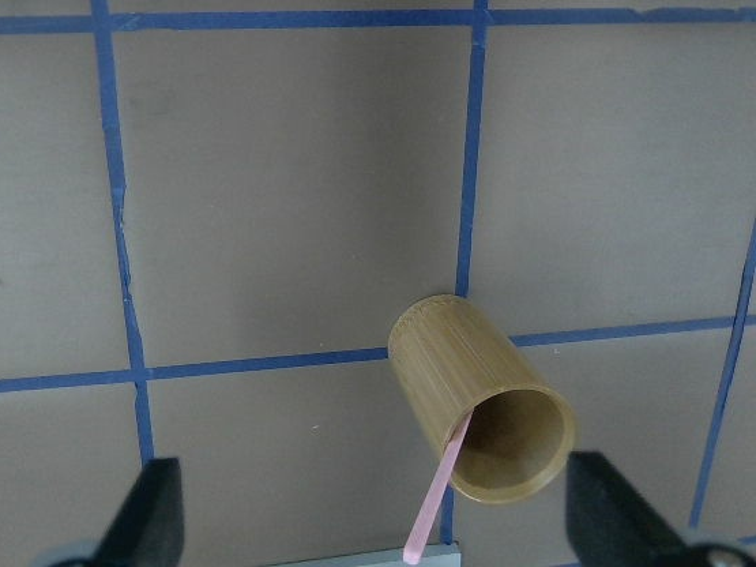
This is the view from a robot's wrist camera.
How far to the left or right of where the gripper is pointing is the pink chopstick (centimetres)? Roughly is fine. right 3
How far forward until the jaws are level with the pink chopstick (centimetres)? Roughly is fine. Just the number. 11
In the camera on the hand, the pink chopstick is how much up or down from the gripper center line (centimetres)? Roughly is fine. down 9
